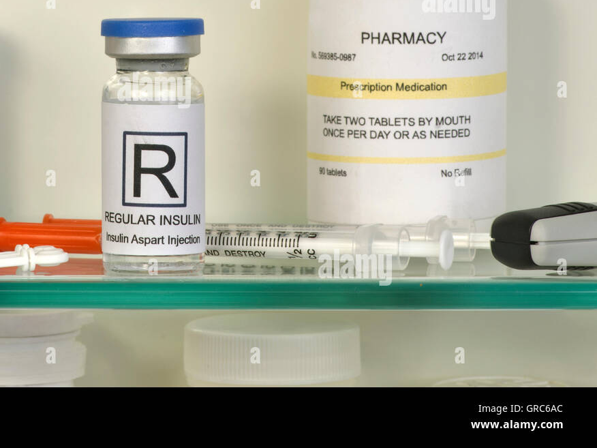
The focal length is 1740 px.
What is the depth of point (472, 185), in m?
0.403
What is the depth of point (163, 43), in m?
0.374
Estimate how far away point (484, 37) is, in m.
0.399
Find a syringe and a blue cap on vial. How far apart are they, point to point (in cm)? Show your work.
Syringe: pixel (249, 239), depth ≈ 40.5 cm
Blue cap on vial: pixel (151, 28), depth ≈ 37.4 cm
Gap across the image ≈ 5.3 cm
Depth gap = 40.5 − 37.4 = 3.1 cm
Total distance = √(gap across the image² + depth gap²) = √(5.3² + 3.1²) = 6.1 cm
